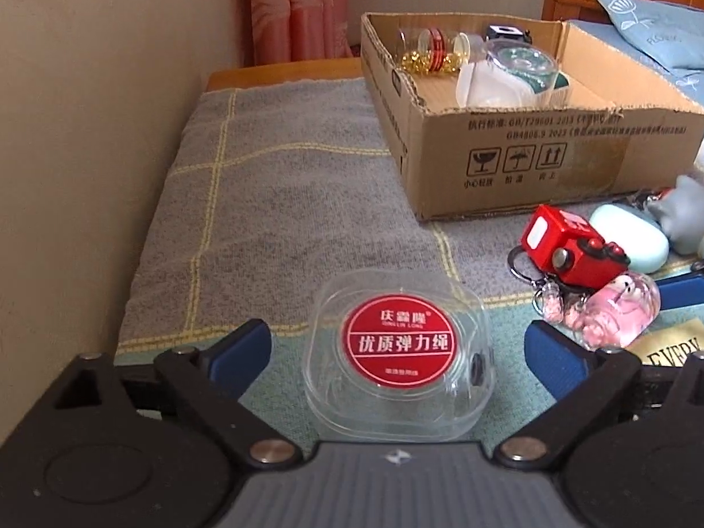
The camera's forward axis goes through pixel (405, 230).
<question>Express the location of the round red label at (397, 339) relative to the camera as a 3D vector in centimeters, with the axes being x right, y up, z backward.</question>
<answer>[0.0, -4.3, -15.8]</answer>
